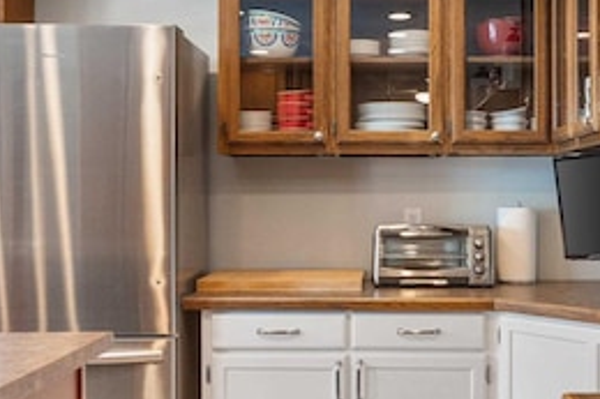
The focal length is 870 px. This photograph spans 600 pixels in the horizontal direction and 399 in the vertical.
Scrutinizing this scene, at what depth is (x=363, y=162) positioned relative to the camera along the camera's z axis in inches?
145

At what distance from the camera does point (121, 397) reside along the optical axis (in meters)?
3.06

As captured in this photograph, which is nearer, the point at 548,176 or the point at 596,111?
the point at 596,111

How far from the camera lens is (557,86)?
10.5 feet

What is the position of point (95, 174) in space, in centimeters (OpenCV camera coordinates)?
(-69, -9, 301)

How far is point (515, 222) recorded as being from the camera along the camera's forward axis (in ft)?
11.4

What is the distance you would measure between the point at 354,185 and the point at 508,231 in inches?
26.7

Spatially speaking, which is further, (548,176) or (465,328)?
(548,176)

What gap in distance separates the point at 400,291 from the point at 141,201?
992 mm

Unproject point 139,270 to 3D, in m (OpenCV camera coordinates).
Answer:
(-0.54, 0.24, 3.02)

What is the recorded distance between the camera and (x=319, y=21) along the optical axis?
3.35m

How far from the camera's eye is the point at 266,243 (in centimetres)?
372

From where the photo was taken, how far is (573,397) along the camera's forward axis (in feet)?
4.94

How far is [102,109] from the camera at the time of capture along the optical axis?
300cm

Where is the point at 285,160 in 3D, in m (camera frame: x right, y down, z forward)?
(-0.06, -0.17, 3.72)

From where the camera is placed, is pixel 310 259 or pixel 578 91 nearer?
pixel 578 91

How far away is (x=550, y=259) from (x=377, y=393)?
103 centimetres

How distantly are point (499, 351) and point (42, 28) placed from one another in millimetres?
1915

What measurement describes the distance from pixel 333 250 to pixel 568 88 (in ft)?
4.03

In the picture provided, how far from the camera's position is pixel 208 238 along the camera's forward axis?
3713 millimetres

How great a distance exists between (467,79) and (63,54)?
4.85 ft
